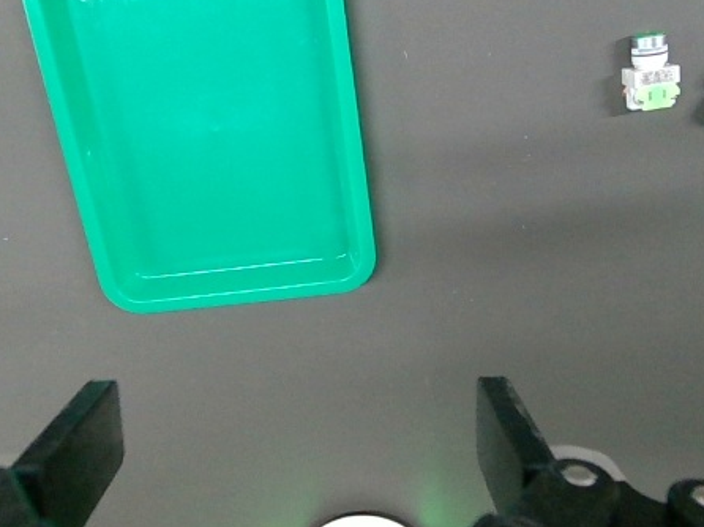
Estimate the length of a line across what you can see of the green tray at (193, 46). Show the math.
Physical span ≈ 26.4 cm
Edge pixels: (60, 139), (354, 97)
Span in pixels = √((354 − 60)² + (139 − 97)²) = 297 px
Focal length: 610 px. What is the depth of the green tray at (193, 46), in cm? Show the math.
Distance from the camera = focal length × physical span ÷ span in pixels = 610 × 26.4 ÷ 297 = 54.2 cm
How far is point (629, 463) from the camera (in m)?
0.656
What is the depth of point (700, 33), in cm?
52.2
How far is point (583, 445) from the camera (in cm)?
65.2
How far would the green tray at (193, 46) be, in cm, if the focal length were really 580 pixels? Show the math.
Distance from the camera = focal length × physical span ÷ span in pixels = 580 × 26.4 ÷ 297 = 51.6 cm
